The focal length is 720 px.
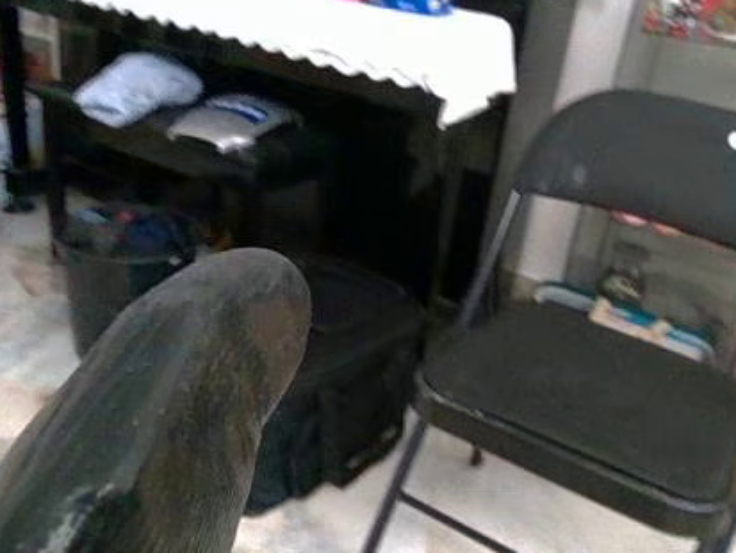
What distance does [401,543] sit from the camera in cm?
110.0

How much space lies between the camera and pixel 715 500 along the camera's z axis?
77.5 cm

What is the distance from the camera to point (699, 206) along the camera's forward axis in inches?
36.24

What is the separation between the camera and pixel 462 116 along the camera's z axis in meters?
1.172

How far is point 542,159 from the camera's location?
3.251ft

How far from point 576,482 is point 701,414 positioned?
8.07 inches

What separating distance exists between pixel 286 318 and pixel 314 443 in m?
1.051

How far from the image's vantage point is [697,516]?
768mm

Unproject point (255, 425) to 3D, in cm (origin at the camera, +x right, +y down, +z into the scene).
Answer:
(-1.3, 1.8, 8.6)

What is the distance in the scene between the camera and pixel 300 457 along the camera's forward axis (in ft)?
3.635

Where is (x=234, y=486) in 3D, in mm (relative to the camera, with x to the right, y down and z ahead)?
(-15, 23, 80)

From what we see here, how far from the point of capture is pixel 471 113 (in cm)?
119.9

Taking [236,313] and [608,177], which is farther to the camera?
[608,177]

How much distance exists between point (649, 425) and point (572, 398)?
9.4cm

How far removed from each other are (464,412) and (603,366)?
0.227m

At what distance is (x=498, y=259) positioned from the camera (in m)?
1.022

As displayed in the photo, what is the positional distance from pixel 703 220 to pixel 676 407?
0.246 meters

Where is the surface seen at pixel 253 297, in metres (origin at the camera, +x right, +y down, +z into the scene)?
(-0.014, 0.002, 0.088)

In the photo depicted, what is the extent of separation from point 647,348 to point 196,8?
1.046m
